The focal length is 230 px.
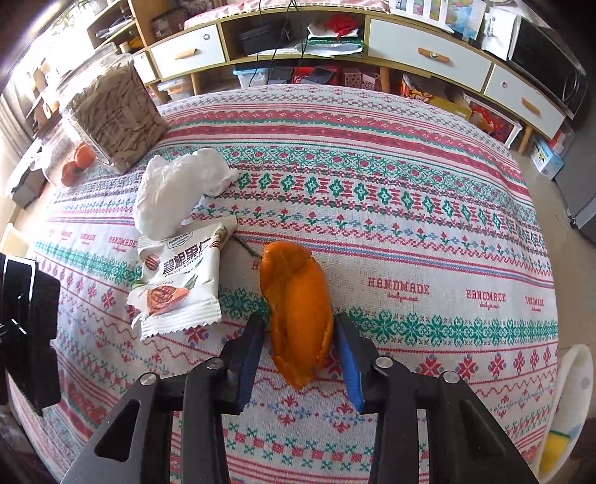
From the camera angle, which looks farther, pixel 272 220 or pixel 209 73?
pixel 209 73

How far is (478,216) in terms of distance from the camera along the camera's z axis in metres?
0.142

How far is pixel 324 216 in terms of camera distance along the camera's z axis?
0.494ft

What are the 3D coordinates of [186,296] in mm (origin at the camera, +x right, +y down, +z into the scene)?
(-47, 14, 85)

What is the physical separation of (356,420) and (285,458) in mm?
46

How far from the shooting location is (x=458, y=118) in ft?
0.654

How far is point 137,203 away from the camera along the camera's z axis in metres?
0.119

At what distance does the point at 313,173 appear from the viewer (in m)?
0.165

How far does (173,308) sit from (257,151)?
0.150 m

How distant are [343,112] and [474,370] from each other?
25.1cm

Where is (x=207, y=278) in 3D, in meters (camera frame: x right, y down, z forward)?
(-0.037, 0.007, 0.088)

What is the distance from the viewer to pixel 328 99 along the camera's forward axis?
20.9 centimetres

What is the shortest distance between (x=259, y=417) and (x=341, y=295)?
85 mm

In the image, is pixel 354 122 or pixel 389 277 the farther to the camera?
pixel 354 122

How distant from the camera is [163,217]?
0.414ft

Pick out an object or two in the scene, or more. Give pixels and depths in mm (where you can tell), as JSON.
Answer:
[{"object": "orange peel", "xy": [298, 298], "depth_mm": 110}, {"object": "tray", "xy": [37, 328]}, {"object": "white snack wrapper", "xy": [179, 283]}, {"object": "white bin", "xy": [574, 402]}, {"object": "crumpled white tissue", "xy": [175, 194], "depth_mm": 129}]

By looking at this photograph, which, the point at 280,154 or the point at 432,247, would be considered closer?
the point at 432,247

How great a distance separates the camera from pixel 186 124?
0.206 metres
